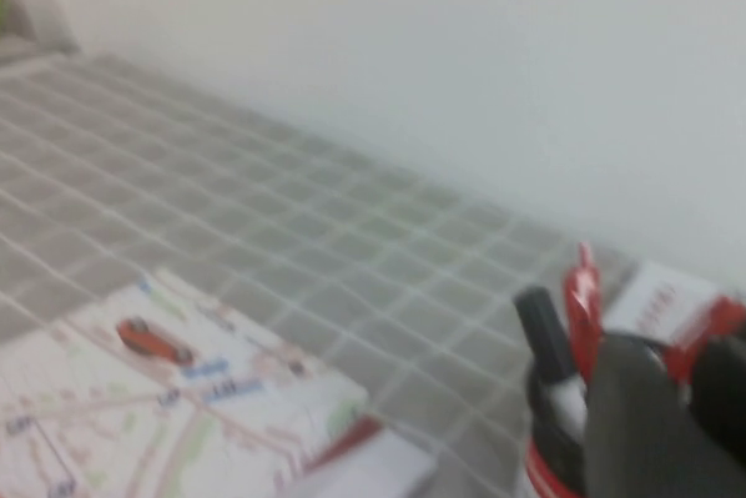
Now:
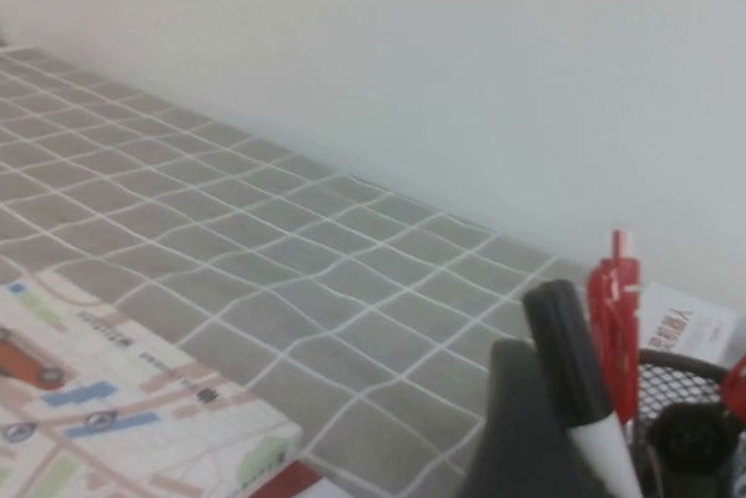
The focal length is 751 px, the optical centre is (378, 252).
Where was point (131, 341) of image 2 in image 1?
[235, 326]
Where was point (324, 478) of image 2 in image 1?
[387, 428]
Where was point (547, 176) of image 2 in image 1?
[560, 169]
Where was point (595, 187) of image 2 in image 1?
[601, 179]
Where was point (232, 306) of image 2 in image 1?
[305, 294]
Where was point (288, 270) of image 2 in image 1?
[346, 260]
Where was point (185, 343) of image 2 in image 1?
[274, 327]
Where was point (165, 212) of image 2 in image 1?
[241, 211]
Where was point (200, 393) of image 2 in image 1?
[291, 366]
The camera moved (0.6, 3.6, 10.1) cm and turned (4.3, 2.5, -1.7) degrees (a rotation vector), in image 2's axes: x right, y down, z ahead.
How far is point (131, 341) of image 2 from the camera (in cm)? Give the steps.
Same point in image 1: (235, 326)
Lens distortion: small
Without the rotation = (235, 326) rotated by (-4.3, -2.5, 1.7) degrees = (196, 380)
Disparity in x = 196 − 131 = 65 px
Pixels from centre = 196 − 378 = -182 px
Depth = (focal length × move right − pixels from centre × move ahead) / disparity = (751 × 0.6 − (-182) × 10.1) / 65 = (450.6 − (-1838.2)) / 65 = 2288.8 / 65 = 35.2 cm
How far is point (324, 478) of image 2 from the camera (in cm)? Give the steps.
Same point in image 1: (387, 428)
Lens distortion: small
Without the rotation = (387, 428) rotated by (-4.3, -2.5, 1.7) degrees = (348, 488)
Disparity in x = 348 − 324 = 24 px
Pixels from centre = 348 − 378 = -30 px
Depth = (focal length × move right − pixels from centre × move ahead) / disparity = (751 × 0.6 − (-30) × 10.1) / 24 = (450.6 − (-303)) / 24 = 753.6 / 24 = 31.4 cm
